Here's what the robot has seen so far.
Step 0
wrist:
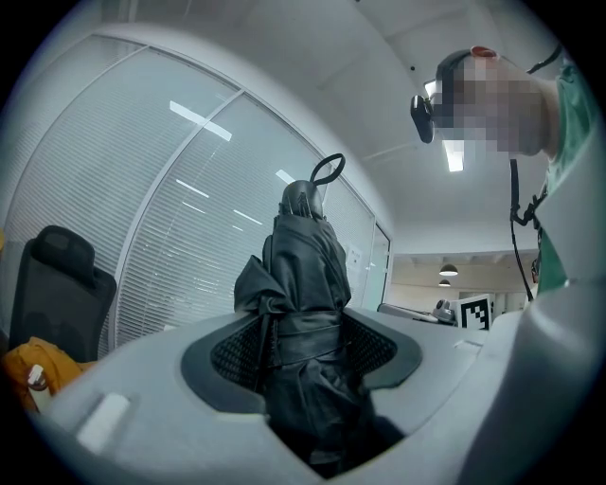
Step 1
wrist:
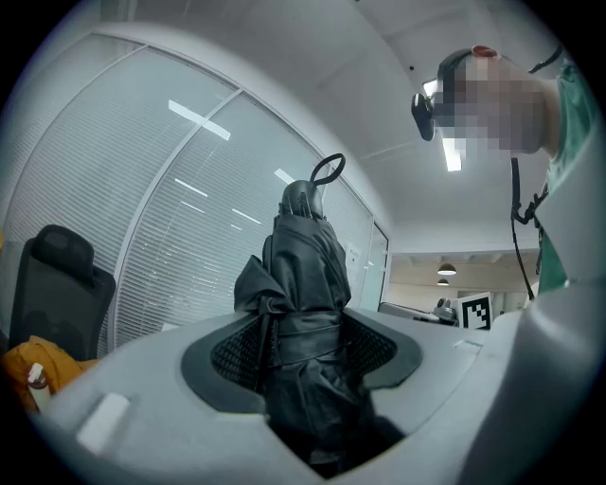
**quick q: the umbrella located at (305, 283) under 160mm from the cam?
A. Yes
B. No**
A

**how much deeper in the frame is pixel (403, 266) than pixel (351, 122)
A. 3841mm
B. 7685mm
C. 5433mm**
A

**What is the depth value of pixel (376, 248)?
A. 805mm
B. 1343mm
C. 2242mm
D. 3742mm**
C

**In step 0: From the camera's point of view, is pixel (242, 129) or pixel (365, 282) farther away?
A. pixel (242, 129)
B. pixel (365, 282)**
B

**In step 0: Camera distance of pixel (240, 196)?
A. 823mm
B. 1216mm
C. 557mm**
A

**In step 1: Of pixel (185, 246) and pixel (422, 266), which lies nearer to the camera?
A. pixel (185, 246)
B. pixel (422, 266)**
A

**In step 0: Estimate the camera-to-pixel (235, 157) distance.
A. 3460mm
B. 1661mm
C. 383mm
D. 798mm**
D

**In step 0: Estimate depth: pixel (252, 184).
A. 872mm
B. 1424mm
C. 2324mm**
A

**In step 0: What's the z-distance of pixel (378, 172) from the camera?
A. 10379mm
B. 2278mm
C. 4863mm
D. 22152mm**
B

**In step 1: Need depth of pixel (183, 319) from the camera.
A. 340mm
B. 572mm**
B

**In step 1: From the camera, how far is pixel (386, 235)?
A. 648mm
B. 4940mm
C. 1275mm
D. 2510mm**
D

